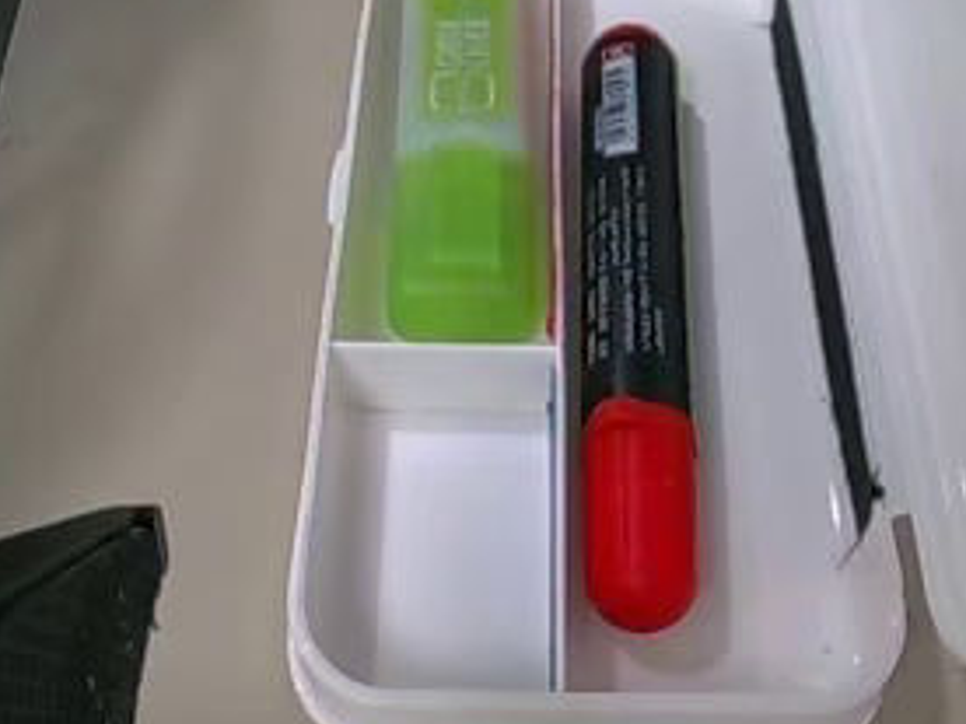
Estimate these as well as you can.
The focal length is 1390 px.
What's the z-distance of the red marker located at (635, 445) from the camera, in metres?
0.210 m.

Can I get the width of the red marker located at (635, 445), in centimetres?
1.6 cm or so.

